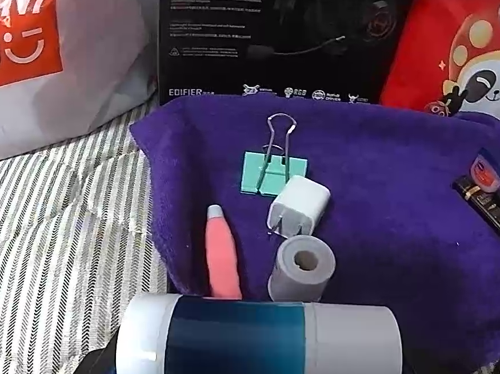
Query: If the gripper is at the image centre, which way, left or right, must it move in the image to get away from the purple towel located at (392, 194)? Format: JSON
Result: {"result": "left"}
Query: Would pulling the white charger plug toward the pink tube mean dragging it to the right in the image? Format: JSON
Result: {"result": "no"}
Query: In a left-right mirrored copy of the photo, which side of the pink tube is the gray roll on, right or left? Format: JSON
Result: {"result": "left"}
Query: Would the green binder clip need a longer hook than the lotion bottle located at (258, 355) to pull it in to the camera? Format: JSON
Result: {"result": "yes"}
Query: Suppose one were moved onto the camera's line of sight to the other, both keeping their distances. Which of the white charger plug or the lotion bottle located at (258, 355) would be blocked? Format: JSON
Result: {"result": "the white charger plug"}
